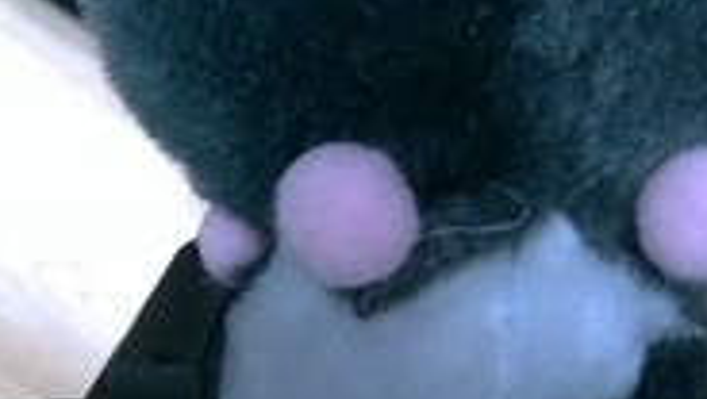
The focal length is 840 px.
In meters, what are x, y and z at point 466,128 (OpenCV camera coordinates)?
(0.009, -0.005, 0.063)

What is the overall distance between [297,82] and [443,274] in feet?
0.061

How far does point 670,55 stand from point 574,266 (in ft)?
0.057

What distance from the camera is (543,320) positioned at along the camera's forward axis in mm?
63

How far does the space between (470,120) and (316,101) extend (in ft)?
0.039

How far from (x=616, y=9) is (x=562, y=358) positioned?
2.6cm

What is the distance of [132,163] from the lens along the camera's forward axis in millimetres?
306

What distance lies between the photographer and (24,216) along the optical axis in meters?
0.313

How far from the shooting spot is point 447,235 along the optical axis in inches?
2.55

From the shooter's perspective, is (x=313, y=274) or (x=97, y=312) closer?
(x=313, y=274)

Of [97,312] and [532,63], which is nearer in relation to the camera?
[532,63]

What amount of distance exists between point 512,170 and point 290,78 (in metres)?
0.018

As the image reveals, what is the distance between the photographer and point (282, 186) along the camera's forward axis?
66 mm

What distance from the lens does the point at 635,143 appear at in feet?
0.210

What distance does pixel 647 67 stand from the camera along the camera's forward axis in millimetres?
62

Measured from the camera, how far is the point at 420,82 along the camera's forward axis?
2.46 inches

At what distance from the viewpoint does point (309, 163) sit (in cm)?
6.5

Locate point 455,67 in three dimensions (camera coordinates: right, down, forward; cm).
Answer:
(0.7, -1.0, 6.2)

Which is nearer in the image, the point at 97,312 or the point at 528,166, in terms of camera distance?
the point at 528,166

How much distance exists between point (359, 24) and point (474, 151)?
1.3 cm

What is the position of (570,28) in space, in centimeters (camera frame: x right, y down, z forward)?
(1.6, -1.2, 6.0)
